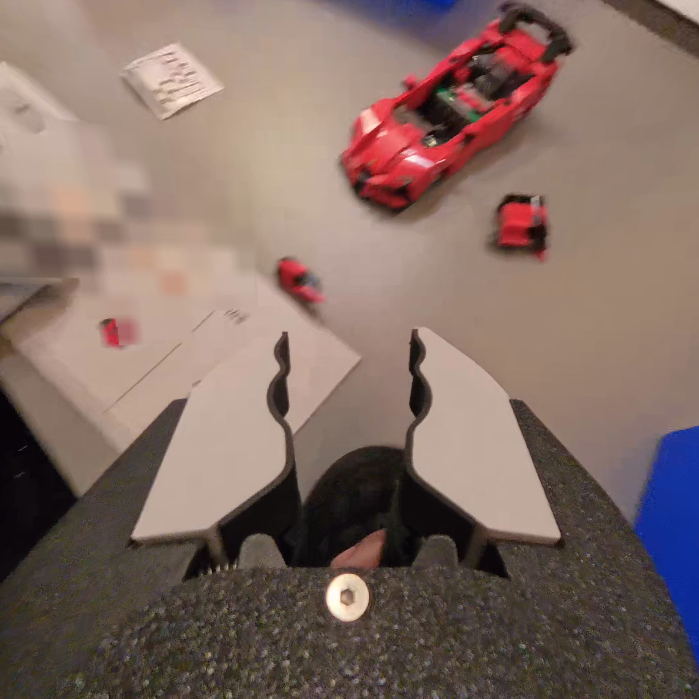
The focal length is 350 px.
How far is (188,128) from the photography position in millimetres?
270

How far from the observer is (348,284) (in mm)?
231

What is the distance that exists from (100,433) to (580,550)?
0.748ft

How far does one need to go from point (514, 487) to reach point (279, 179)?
0.254m

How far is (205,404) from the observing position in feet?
0.294

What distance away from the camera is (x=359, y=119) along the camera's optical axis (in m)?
0.243

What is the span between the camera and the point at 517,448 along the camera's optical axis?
78mm

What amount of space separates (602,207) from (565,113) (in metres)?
0.091

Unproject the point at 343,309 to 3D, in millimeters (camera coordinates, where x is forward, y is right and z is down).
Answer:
(226, -4, -25)

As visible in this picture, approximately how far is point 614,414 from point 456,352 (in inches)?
6.40

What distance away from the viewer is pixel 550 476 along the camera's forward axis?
7.1 cm

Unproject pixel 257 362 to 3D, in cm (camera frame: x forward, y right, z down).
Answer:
(10.6, -2.8, 0.4)

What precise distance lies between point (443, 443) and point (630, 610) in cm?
3.9

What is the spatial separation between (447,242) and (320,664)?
0.241 m

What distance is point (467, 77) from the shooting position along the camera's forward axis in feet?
0.881

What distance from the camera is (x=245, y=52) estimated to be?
0.296 meters

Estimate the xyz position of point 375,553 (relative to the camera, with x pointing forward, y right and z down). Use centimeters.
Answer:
(16.3, 1.2, 9.6)

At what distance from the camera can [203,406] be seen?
0.292 feet
